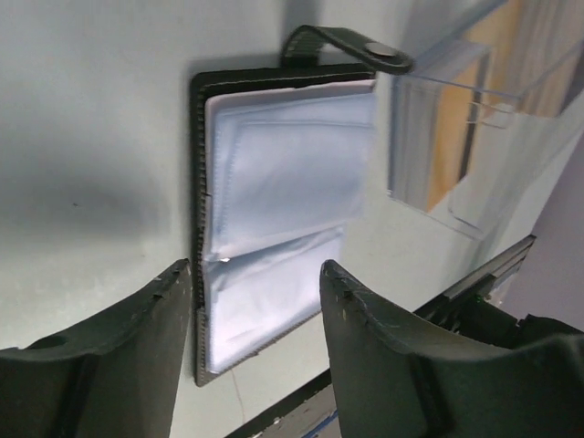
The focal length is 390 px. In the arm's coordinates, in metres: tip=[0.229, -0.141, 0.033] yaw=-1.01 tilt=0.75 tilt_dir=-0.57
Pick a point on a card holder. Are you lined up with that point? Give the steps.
Card holder: pixel (272, 233)
Going straight down, the gripper lands at: (220, 242)
Error right in the picture ≈ 0.028 m
Error up in the picture ≈ -0.007 m, after correcting for the viewing angle (in raw pixels, the point is above the landing spot)
Picture right, in the arm's axes = (cos(yaw), sin(yaw)) = (cos(-1.01), sin(-1.01)) = (0.532, -0.847)
Picture up, in the arm's axes = (-sin(yaw), cos(yaw)) = (0.847, 0.532)
Move = error right × picture right + error up × picture up = 0.028 × (0.532, -0.847) + (-0.007) × (0.847, 0.532) = (0.009, -0.027) m
New position = tip + move = (0.229, -0.141) + (0.009, -0.027) = (0.238, -0.168) m
Length of the move = √(0.009² + (-0.027)²) = 0.028 m
Lined up (within 0.02 m)? 0.028 ≥ 0.02, so no
